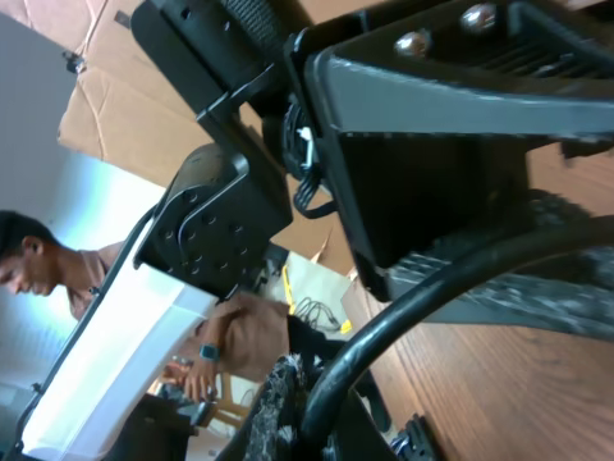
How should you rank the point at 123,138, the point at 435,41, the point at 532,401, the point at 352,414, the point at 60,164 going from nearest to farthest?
1. the point at 352,414
2. the point at 435,41
3. the point at 532,401
4. the point at 123,138
5. the point at 60,164

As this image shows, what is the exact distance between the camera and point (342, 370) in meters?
0.075

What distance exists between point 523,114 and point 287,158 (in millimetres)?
129

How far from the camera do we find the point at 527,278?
10.3cm

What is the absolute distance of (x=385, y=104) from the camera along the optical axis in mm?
99

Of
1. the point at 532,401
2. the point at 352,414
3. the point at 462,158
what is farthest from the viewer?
the point at 532,401

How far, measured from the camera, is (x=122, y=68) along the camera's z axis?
0.691m

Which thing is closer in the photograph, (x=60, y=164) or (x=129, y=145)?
(x=129, y=145)

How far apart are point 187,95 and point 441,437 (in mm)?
568

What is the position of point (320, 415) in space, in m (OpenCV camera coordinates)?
(0.002, 0.030, 0.068)

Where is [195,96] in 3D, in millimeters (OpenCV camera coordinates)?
(-52, -63, 195)

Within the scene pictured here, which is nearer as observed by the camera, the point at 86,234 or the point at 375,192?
the point at 375,192

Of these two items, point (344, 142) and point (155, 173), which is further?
point (155, 173)

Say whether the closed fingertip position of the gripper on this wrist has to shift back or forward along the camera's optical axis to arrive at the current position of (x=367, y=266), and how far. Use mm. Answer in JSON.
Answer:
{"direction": "forward", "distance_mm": 57}

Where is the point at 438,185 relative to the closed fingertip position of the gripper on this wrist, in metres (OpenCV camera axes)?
(0.041, -0.049, 0.041)

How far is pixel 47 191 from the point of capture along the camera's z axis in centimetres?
315.5

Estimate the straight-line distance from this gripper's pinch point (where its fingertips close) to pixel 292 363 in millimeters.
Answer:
12

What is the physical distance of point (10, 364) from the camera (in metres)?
3.420

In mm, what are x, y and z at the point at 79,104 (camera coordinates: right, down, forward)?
(-377, -210, 695)

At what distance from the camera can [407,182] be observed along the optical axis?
132mm

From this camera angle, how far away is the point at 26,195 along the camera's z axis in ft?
10.266

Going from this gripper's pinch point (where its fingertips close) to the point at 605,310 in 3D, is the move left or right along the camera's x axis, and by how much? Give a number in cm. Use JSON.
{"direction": "right", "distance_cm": 6.3}

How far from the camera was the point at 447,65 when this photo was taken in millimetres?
90

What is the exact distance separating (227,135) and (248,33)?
0.048 m

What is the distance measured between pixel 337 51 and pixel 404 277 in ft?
0.229

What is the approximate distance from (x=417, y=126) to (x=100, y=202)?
356.9cm

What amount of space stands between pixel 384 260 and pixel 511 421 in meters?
0.473
